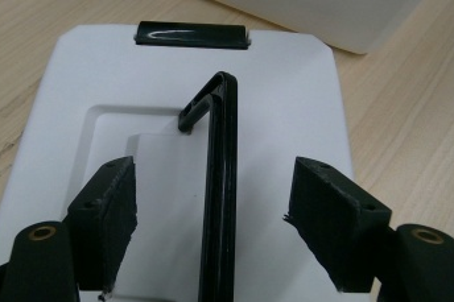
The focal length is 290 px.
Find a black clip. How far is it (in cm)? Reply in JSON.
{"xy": [193, 33], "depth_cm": 17.5}
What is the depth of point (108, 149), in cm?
15.6
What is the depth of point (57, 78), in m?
0.17
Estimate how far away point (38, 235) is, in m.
0.07
